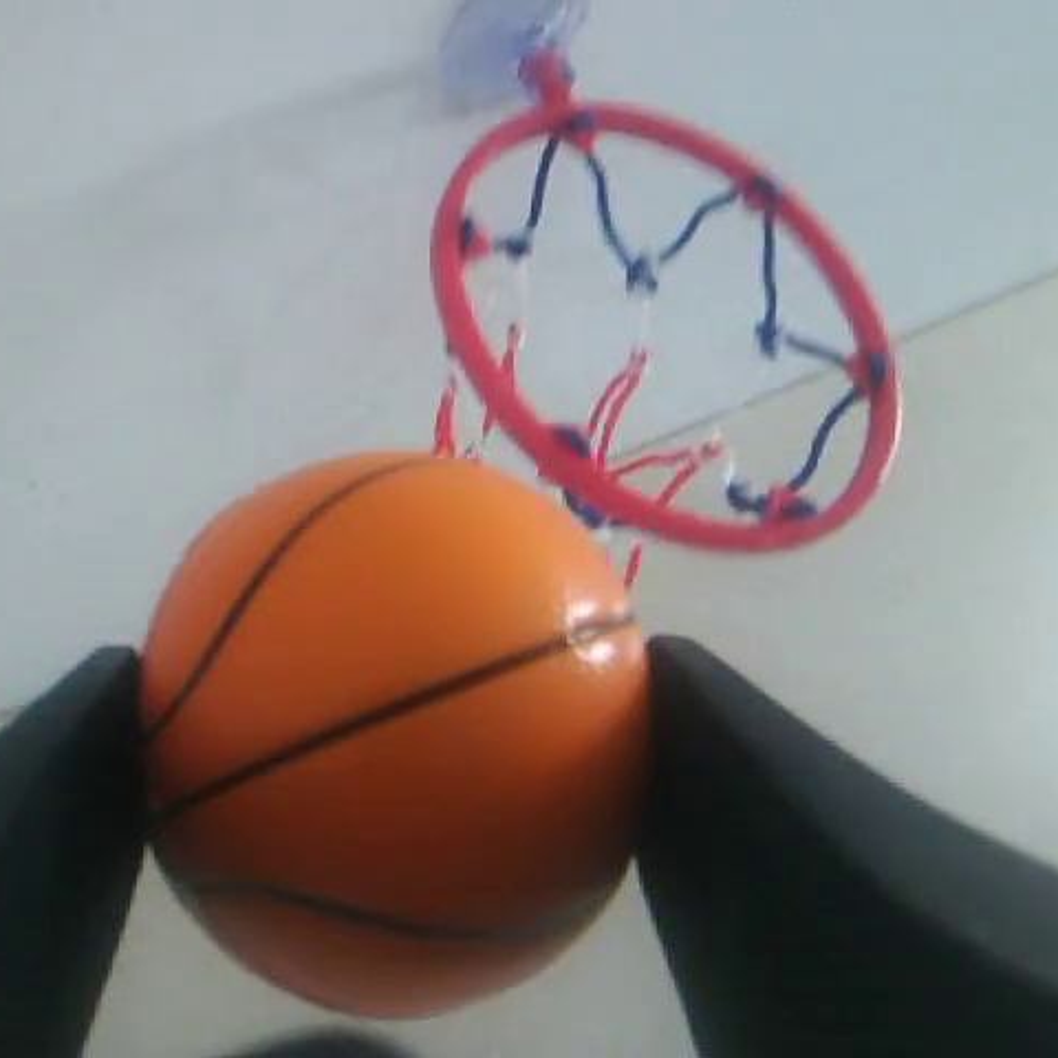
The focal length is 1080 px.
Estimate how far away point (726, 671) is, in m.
0.109
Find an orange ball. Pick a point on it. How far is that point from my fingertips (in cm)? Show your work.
Where the fingertips would meet: at (405, 769), depth ≈ 12.0 cm
Orange ball: at (397, 688), depth ≈ 9.8 cm
Ahead = object depth - fingertip depth = 9.8 - 12.0 = -2.2 cm
Right of the fingertips ≈ -0.1 cm
Down from the fingertips ≈ -1.3 cm
Straight-line distance = sqrt(ahead^2 + right^2 + down^2) = sqrt((-2.2)^2 + (-0.1)^2 + (-1.3)^2) = 2.6 cm
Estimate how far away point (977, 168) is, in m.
0.472
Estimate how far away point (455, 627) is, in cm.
9.9
